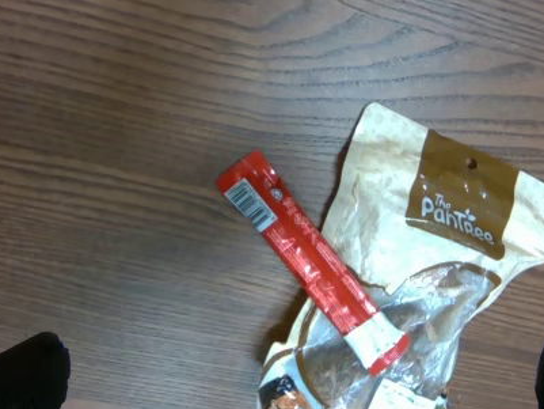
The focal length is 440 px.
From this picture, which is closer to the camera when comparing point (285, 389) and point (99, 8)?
point (99, 8)

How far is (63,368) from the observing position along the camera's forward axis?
0.286 feet

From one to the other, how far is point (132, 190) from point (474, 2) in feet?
0.78

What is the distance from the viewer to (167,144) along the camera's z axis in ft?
0.88

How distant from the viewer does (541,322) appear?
0.31m

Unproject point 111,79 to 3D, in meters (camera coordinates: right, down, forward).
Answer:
(-0.092, -0.072, 0.259)

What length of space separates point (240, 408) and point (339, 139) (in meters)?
0.20

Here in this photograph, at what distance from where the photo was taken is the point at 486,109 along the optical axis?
274 millimetres

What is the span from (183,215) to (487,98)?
206 millimetres

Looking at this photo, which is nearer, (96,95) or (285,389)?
(96,95)

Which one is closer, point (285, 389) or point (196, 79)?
point (196, 79)

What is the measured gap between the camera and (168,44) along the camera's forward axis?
25.6 centimetres

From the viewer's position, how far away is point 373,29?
10.22 inches

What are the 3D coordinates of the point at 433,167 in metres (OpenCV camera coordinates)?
(0.100, -0.023, 0.268)

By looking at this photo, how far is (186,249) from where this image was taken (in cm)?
28.5

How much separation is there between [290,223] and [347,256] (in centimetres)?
4.1

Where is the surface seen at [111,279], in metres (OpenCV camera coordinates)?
(-0.102, 0.048, 0.288)

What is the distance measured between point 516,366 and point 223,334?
220mm

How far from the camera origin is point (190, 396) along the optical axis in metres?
0.31

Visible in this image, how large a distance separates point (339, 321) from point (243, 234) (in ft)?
0.27

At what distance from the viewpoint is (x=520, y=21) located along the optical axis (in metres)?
0.26
